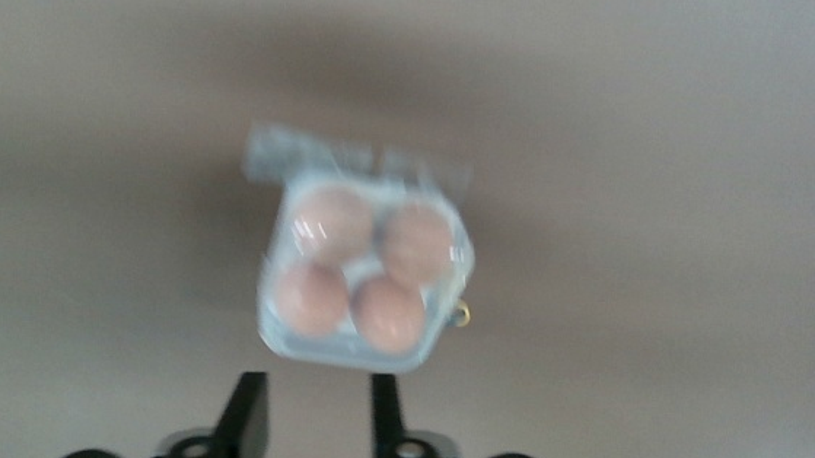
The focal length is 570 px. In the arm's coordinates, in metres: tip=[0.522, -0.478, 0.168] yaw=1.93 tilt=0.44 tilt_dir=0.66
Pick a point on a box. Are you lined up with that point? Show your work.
Box: at (365, 273)
Spot straight below the gripper: (288, 151)
Offset right in the image: about 0.037 m
Offset up in the image: about -0.063 m
Image right, in the arm's axes = (cos(yaw), sin(yaw)) = (cos(1.93), sin(1.93)) = (-0.352, 0.936)
Image up, in the arm's axes = (-sin(yaw), cos(yaw)) = (-0.936, -0.352)
Move = offset right * image right + offset up * image up = 0.037 * (-0.352, 0.936) + (-0.063) * (-0.936, -0.352) = (0.046, 0.057) m
Target = tip + move = (0.522, -0.478) + (0.046, 0.057) = (0.568, -0.421) m
Distance to move = sqrt(0.046^2 + 0.057^2) = 0.073 m
Lined up (within 0.02 m)? 0.073 >= 0.02, so no
